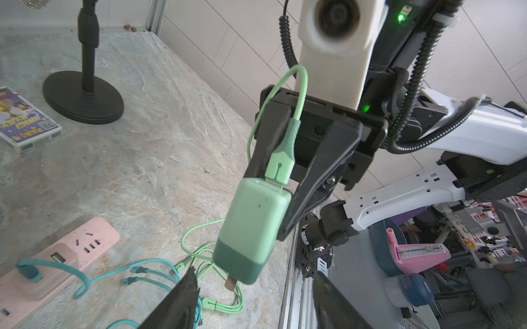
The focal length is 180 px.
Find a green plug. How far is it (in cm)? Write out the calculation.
Location: (280, 165)
Opposite edges: (275, 181), (296, 120)
Size in pixels = √((296 − 275)² + (181 − 120)²) = 65 px
Actual size ≈ 3.9 cm
Distance from the camera = focal length × actual size ÷ size in pixels = 180 × 3.9 ÷ 65 = 10.8 cm
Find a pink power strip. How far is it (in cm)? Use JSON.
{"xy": [92, 239], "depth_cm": 24.1}
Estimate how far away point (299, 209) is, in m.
0.123
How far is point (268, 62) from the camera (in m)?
0.603
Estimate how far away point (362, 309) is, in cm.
52.1
